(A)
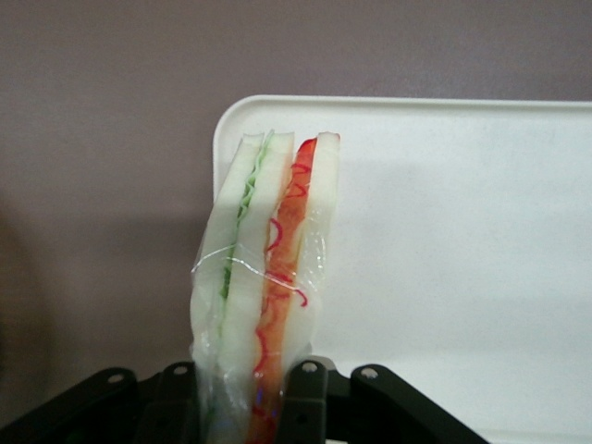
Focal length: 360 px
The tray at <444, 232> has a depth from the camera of 261 millimetres.
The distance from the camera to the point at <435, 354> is 275 millimetres.
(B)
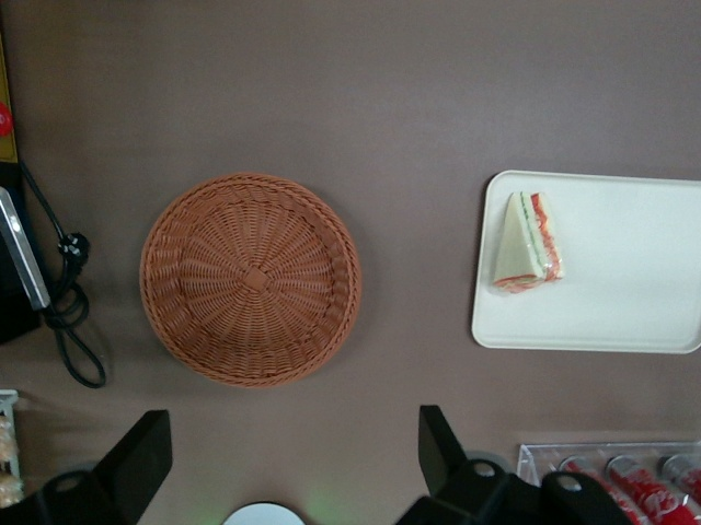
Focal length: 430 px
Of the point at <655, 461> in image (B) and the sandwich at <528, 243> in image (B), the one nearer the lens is the sandwich at <528, 243> in image (B).
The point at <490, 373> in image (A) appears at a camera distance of 275 millimetres.
